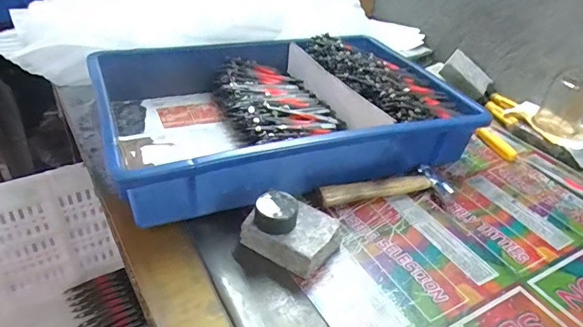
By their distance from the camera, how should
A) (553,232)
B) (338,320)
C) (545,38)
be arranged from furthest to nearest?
(545,38) > (553,232) > (338,320)

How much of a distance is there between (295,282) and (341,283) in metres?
0.04

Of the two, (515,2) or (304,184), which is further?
(515,2)

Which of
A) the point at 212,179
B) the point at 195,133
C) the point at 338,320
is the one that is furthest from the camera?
the point at 195,133

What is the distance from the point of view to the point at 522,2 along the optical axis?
0.65m

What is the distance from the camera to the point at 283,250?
35.7 centimetres

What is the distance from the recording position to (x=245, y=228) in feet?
1.24

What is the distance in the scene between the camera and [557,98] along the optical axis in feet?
1.92

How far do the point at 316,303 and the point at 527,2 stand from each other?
1.905 ft

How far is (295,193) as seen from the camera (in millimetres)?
450

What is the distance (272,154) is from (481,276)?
0.737 feet

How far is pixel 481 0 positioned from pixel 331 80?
0.35 m

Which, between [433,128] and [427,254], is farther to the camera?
[433,128]

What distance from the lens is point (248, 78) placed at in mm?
572

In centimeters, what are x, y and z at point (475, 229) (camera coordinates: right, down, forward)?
(19.3, 6.9, 43.7)

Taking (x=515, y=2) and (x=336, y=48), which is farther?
(x=515, y=2)

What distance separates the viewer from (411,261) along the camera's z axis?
1.285ft

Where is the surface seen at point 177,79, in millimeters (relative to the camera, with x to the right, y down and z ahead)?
(-162, -119, 593)

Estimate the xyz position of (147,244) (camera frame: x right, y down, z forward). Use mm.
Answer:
(-131, 74, 378)

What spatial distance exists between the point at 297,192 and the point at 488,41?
47.5 centimetres

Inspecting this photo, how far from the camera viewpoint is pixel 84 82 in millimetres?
557

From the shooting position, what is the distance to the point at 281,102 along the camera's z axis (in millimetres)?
527

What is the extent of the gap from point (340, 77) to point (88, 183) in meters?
0.42
